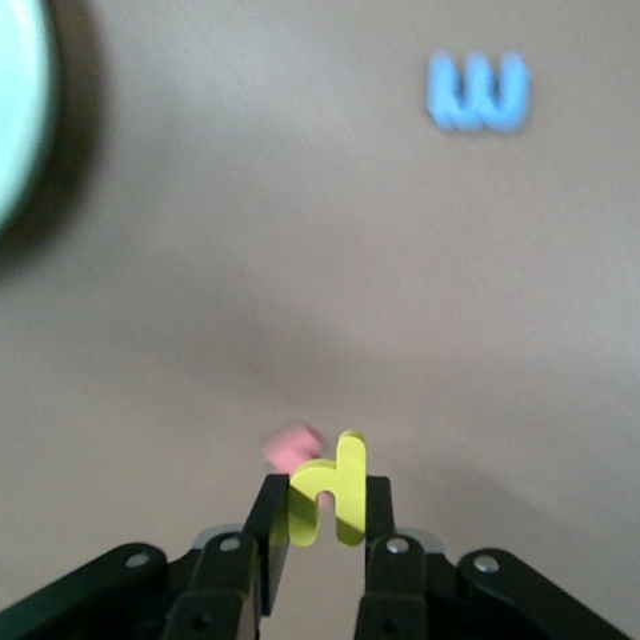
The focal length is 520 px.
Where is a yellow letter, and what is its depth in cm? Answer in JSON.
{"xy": [344, 476], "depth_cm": 15.0}
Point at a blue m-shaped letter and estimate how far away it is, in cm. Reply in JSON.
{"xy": [492, 103], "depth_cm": 20.5}
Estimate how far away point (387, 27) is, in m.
0.214
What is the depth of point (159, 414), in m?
0.258
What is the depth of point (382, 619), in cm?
8.9
